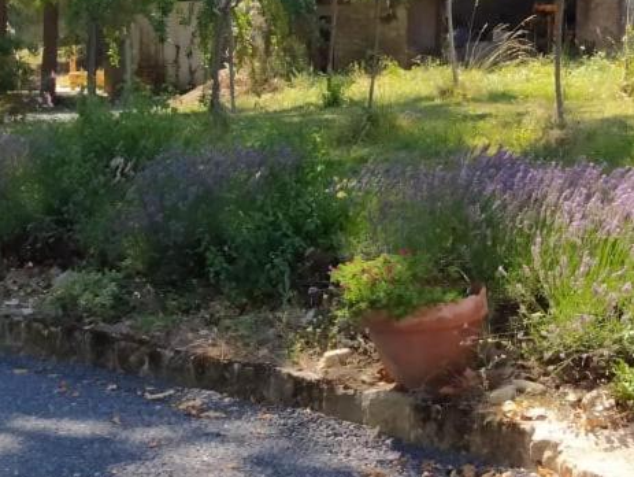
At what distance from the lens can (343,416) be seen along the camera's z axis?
16.6 feet

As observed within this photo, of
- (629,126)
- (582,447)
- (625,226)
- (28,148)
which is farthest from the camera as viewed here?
(629,126)

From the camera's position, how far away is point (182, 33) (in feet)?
85.7

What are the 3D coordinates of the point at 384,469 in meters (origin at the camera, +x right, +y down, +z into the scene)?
(0.25, 0.86, 4.51)

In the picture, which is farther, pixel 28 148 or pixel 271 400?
pixel 28 148

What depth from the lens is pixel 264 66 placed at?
2161cm

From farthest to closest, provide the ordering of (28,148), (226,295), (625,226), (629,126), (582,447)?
(629,126), (28,148), (226,295), (625,226), (582,447)

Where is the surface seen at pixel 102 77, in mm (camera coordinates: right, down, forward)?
(-4656, -3489, 26922)

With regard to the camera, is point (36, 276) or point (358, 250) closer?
point (358, 250)

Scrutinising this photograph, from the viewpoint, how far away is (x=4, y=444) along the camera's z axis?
191 inches

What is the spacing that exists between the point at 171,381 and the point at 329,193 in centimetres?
131

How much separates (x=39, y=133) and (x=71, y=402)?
320 centimetres

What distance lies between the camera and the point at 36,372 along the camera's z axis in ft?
19.7

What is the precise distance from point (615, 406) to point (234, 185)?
8.61 feet

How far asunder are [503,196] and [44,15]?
68.8 ft

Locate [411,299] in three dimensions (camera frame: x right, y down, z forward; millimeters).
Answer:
(370, 239, 4780)

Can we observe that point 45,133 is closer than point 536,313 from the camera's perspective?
No

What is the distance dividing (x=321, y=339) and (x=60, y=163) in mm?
2526

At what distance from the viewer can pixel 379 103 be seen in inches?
600

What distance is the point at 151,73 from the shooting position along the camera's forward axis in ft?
86.1

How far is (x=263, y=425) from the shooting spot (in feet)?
16.6

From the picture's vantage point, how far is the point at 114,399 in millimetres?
5486

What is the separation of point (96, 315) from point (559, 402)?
259 centimetres
